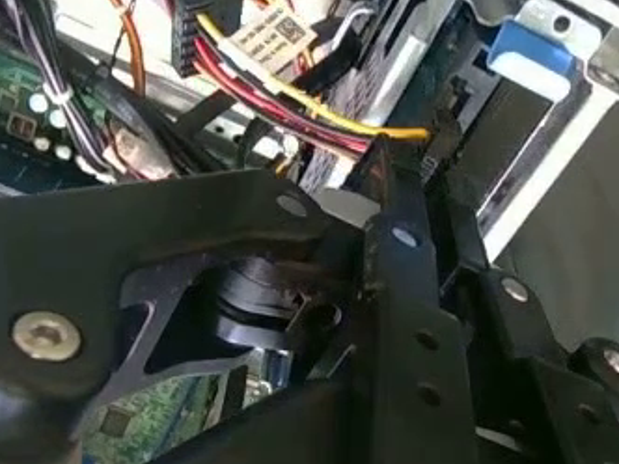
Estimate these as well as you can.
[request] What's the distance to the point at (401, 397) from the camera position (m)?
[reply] 0.079 m
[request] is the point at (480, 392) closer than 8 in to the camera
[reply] yes
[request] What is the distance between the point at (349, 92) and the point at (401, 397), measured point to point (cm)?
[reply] 12.6 cm
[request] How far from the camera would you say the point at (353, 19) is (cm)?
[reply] 21.0 cm
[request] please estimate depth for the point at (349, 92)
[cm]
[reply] 19.3 cm
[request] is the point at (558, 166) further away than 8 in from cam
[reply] no
